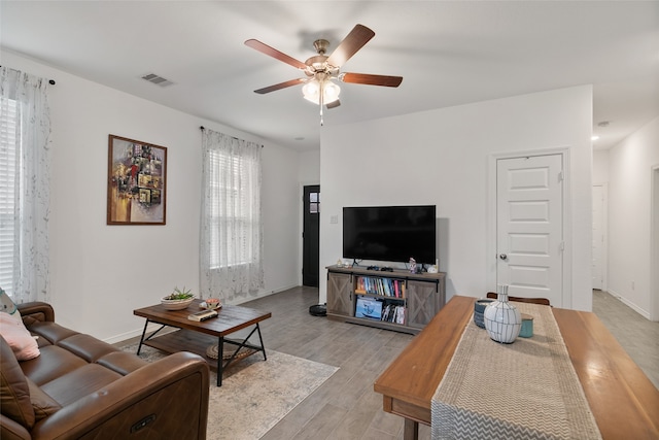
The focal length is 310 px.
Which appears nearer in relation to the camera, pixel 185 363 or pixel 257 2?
pixel 185 363

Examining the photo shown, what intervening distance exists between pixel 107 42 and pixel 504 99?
12.9 ft

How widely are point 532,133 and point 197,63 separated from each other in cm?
354

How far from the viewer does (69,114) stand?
3070mm

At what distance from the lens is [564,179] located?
131 inches

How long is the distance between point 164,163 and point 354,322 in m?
3.14

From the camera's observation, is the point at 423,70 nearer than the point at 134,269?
Yes

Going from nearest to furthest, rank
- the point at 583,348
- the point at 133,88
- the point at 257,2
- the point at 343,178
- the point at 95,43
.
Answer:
the point at 583,348 → the point at 257,2 → the point at 95,43 → the point at 133,88 → the point at 343,178

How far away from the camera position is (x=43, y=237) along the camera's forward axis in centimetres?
282

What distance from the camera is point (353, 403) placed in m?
2.25

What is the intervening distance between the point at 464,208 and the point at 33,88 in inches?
178

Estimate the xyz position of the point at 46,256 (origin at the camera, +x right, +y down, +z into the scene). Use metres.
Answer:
(-2.55, 0.33, 2.83)

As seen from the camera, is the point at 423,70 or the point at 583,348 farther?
the point at 423,70

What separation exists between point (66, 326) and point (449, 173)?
14.6 ft

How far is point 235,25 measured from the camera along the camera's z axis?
228 cm

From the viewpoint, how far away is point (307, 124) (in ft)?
15.2

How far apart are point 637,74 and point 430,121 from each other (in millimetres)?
1936

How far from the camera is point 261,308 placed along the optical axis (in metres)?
4.73

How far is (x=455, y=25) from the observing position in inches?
88.8

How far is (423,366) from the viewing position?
3.92 feet

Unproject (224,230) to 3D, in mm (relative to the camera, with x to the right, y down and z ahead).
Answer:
(-1565, 154, 4691)

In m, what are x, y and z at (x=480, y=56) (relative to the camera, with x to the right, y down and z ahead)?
(1.29, -1.40, 2.68)

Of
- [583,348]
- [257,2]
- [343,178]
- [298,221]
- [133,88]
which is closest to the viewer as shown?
[583,348]
